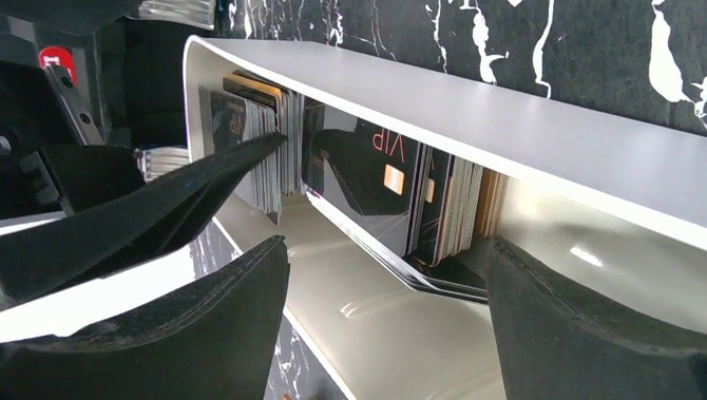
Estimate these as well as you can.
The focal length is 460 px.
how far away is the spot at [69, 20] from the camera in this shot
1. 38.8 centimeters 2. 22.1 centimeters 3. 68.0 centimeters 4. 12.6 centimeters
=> 2
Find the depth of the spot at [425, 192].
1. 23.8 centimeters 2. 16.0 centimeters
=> 2
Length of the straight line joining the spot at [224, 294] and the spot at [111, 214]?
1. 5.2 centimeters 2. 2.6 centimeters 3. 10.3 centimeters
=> 3
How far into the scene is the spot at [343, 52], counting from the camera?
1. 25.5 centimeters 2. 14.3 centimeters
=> 1
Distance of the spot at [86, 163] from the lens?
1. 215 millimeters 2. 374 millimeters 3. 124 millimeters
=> 1
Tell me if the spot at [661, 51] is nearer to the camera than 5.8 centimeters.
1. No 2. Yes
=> 1
